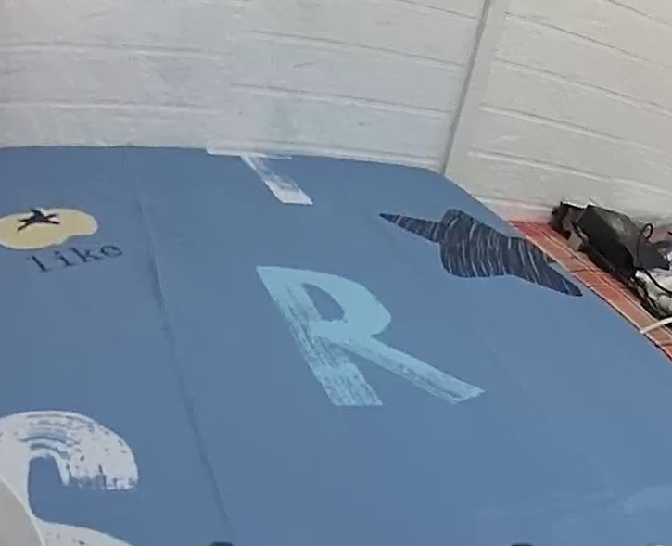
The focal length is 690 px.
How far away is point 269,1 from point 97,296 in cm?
52.7

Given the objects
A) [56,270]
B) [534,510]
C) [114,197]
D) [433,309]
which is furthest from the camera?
[114,197]

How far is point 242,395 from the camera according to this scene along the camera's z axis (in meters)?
0.43

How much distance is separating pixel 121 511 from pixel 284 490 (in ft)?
0.29

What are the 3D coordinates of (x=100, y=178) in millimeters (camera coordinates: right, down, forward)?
(-270, -115, 763)

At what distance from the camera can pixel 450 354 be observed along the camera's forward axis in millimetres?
531

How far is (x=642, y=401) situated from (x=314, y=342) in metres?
0.27

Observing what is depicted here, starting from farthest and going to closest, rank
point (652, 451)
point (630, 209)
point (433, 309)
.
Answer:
point (630, 209) → point (433, 309) → point (652, 451)

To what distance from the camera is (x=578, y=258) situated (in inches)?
41.71

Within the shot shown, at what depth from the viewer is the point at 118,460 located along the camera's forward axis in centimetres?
35.8

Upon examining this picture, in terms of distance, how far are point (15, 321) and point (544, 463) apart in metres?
0.38

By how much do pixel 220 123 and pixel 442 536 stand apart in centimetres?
70.9

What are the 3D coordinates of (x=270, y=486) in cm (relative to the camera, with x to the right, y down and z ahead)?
(-3.7, 11.5, 36.2)

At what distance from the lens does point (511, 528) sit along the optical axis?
362 mm

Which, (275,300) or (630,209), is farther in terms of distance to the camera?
(630,209)

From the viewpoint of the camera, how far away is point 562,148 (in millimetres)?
1127

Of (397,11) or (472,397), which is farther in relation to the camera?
(397,11)

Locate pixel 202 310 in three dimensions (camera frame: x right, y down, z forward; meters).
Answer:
(-0.102, 0.027, 0.523)

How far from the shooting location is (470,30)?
98.0cm

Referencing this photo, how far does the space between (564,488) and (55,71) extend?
76.8 cm

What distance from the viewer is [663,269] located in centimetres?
103.3

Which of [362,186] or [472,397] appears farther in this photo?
[362,186]

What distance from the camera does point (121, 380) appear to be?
0.42 metres
